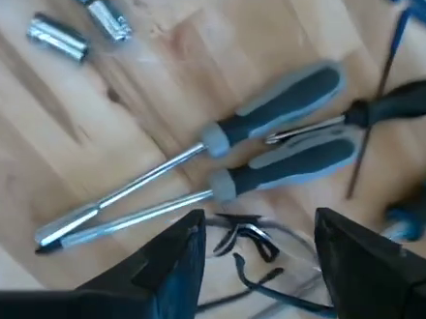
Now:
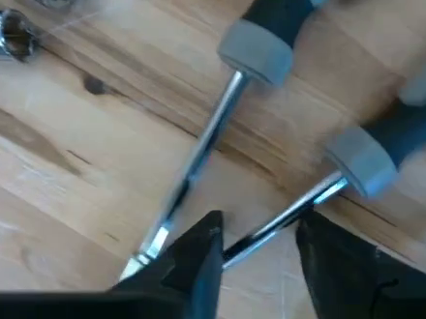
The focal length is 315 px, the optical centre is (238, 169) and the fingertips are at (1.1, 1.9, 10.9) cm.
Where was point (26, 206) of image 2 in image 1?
[29, 148]
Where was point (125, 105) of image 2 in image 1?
[127, 115]
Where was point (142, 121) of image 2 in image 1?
[134, 128]
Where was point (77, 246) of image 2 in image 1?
[55, 186]
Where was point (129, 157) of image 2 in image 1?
[117, 145]
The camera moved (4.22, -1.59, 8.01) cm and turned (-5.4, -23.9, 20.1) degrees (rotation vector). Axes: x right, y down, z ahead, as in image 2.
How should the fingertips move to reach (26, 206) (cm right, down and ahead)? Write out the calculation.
Match in image 1: (29, 148)
Lens distortion: small
Corrected for the turn = (29, 148) rotated by (5.4, 23.9, -20.1) degrees = (182, 165)
Shift in x = 182 − 26 = 156 px
Pixels from centre = 182 − 238 = -56 px
Depth = (focal length × move right − pixels from centre × move ahead) ÷ shift = (315 × 4.22 − (-56) × 8.01) ÷ 156 = (1329.3 − (-448.56)) ÷ 156 = 1777.86 ÷ 156 = 11.4 cm
Right of the camera = (x − centre x) × depth ÷ focal length = (26 − 238) × 11.4 ÷ 315 = -7.7 cm
Down from the camera = (y − centre y) × depth ÷ focal length = (206 − 169) × 11.4 ÷ 315 = 1.3 cm
Offset = (right, down, depth) − fingertips = (-7.7, 1.3, 11.4) − (1.1, 1.9, 10.9) = (-8.8, -0.6, 0.5) cm
Between the fingers? no
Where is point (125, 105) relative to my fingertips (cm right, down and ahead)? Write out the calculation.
Match in image 1: (127, 115)
Lens distortion: small
Corrected for the turn = (127, 115) rotated by (5.4, 23.9, -20.1) degrees = (243, 106)
Shift in x = 243 − 125 = 118 px
Pixels from centre = 243 − 238 = 5 px
Depth = (focal length × move right − pixels from centre × move ahead) ÷ shift = (315 × 4.22 − 5 × 8.01) ÷ 118 = (1329.3 − 40.05) ÷ 118 = 1289.25 ÷ 118 = 10.9 cm
Right of the camera = (x − centre x) × depth ÷ focal length = (125 − 238) × 10.9 ÷ 315 = -3.9 cm
Down from the camera = (y − centre y) × depth ÷ focal length = (105 − 169) × 10.9 ÷ 315 = -2.2 cm
Offset = (right, down, depth) − fingertips = (-3.9, -2.2, 10.9) − (1.1, 1.9, 10.9) = (-5.0, -4.1, 0.0) cm
Between the fingers? no
